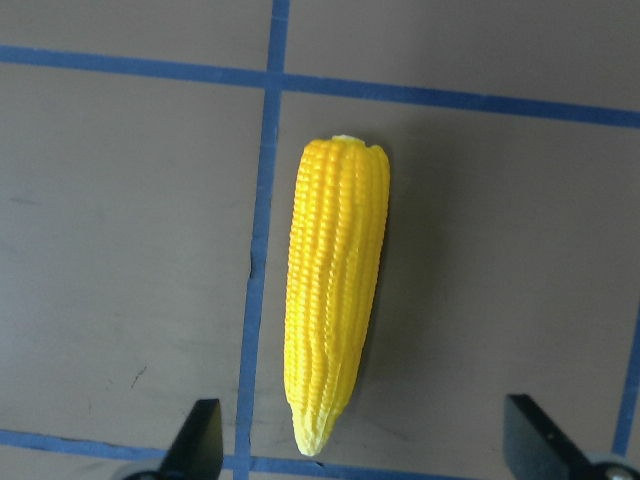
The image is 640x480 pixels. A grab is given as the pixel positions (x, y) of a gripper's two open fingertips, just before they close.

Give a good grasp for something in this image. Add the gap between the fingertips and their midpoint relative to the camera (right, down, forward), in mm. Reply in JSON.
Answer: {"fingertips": [[270, 290], [389, 304]], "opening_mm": 72, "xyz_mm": [3, 35, 276]}

